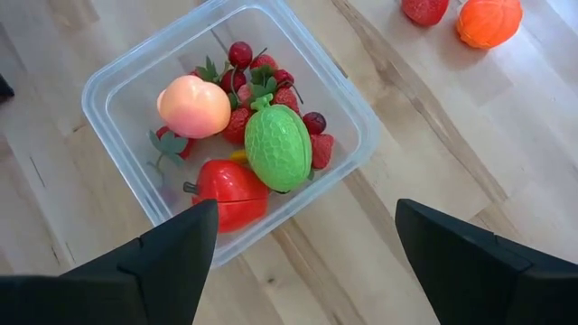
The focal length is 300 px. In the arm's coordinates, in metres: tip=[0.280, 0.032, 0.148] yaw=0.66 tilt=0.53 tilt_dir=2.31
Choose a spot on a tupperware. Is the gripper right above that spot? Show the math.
Tupperware: pixel (257, 22)
Spot straight below the gripper: (307, 211)
Offset right in the picture: about -0.048 m
Offset up in the picture: about 0.189 m
Picture right, in the arm's axes = (cos(yaw), sin(yaw)) = (cos(0.66), sin(0.66)) = (0.790, 0.613)
Picture up, in the arm's axes = (-sin(yaw), cos(yaw)) = (-0.613, 0.790)
Move = offset right * picture right + offset up * picture up = -0.048 * (0.790, 0.613) + 0.189 * (-0.613, 0.790) = (-0.154, 0.120) m
New position = tip + move = (0.280, 0.032) + (-0.154, 0.120) = (0.126, 0.152) m
Length of the move = sqrt((-0.154)^2 + 0.120^2) = 0.195 m
Lined up (within 0.02 m)? 0.195 >= 0.02, so no
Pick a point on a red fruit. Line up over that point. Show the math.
Red fruit: pixel (321, 140)
Spot straight below the gripper: (307, 211)
Offset right in the picture: about 0.012 m
Offset up in the picture: about 0.060 m
Picture right, in the arm's axes = (cos(yaw), sin(yaw)) = (cos(0.66), sin(0.66)) = (0.790, 0.613)
Picture up, in the arm's axes = (-sin(yaw), cos(yaw)) = (-0.613, 0.790)
Move = offset right * picture right + offset up * picture up = 0.012 * (0.790, 0.613) + 0.060 * (-0.613, 0.790) = (-0.027, 0.055) m
New position = tip + move = (0.280, 0.032) + (-0.027, 0.055) = (0.253, 0.087) m
Length of the move = sqrt((-0.027)^2 + 0.055^2) = 0.061 m
Lined up before the move (within 0.02 m)? 0.061 >= 0.02, so no
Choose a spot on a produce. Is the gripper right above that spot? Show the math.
Produce: pixel (229, 184)
Spot straight below the gripper: (307, 211)
Offset right in the picture: about -0.058 m
Offset up in the picture: about 0.020 m
Picture right, in the arm's axes = (cos(yaw), sin(yaw)) = (cos(0.66), sin(0.66)) = (0.790, 0.613)
Picture up, in the arm's axes = (-sin(yaw), cos(yaw)) = (-0.613, 0.790)
Move = offset right * picture right + offset up * picture up = -0.058 * (0.790, 0.613) + 0.020 * (-0.613, 0.790) = (-0.058, -0.020) m
New position = tip + move = (0.280, 0.032) + (-0.058, -0.020) = (0.222, 0.012) m
Length of the move = sqrt((-0.058)^2 + (-0.020)^2) = 0.061 m
Lined up (within 0.02 m)? 0.061 >= 0.02, so no
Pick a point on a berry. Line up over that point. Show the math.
Berry: pixel (233, 132)
Spot straight below the gripper: (307, 211)
Offset right in the picture: about -0.062 m
Offset up in the picture: about 0.066 m
Picture right, in the arm's axes = (cos(yaw), sin(yaw)) = (cos(0.66), sin(0.66)) = (0.790, 0.613)
Picture up, in the arm's axes = (-sin(yaw), cos(yaw)) = (-0.613, 0.790)
Move = offset right * picture right + offset up * picture up = -0.062 * (0.790, 0.613) + 0.066 * (-0.613, 0.790) = (-0.089, 0.014) m
New position = tip + move = (0.280, 0.032) + (-0.089, 0.014) = (0.191, 0.046) m
Length of the move = sqrt((-0.089)^2 + 0.014^2) = 0.090 m
Lined up before the move (within 0.02 m)? 0.090 >= 0.02, so no
